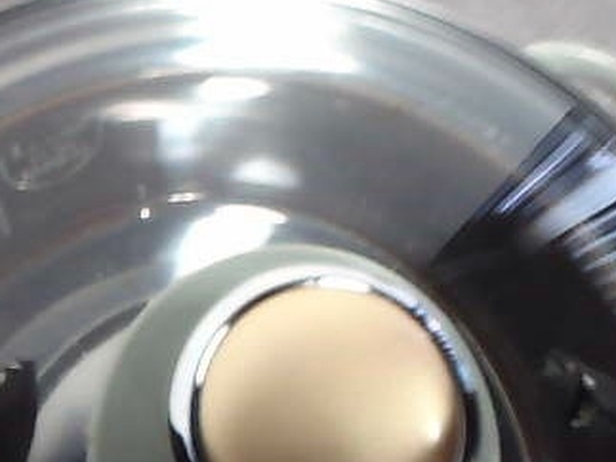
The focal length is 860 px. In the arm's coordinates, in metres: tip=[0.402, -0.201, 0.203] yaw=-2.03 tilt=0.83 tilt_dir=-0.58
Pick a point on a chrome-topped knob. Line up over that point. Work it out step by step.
Chrome-topped knob: at (323, 419)
Where the gripper would land: (288, 384)
Offset right in the image ≈ 0.004 m
Offset up in the image ≈ -0.006 m
Image right, in the arm's axes = (cos(yaw), sin(yaw)) = (cos(-2.03), sin(-2.03)) = (-0.443, -0.896)
Image up, in the arm's axes = (-sin(yaw), cos(yaw)) = (0.896, -0.443)
Move = offset right · image right + offset up · image up = 0.004 · (-0.443, -0.896) + (-0.006) · (0.896, -0.443) = (-0.007, -0.001) m
New position = tip + move = (0.402, -0.201) + (-0.007, -0.001) = (0.395, -0.202) m
Length of the move = √((-0.007)² + (-0.001)²) = 0.007 m
Already lined up (within 0.02 m)? 0.007 < 0.02, so yes
